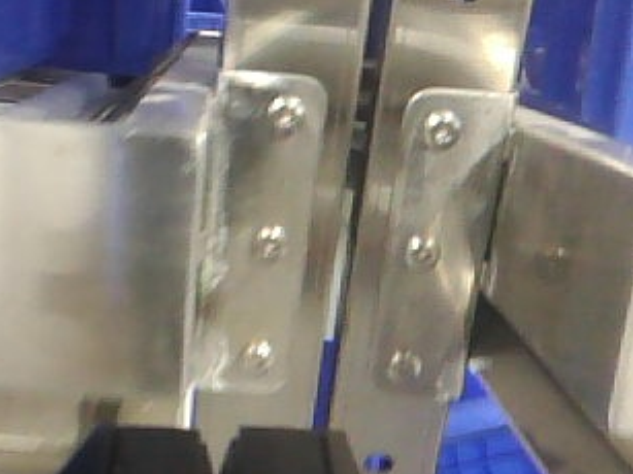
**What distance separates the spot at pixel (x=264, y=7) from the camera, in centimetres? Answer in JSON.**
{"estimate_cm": 35}

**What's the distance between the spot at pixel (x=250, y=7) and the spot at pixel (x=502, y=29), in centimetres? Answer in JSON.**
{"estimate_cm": 10}

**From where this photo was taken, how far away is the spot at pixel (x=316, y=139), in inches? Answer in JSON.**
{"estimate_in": 14}

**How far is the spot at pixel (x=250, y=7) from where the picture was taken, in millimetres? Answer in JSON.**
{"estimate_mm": 354}

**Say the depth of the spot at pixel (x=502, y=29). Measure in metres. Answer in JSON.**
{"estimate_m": 0.39}

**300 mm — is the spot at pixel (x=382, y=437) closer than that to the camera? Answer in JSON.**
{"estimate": false}

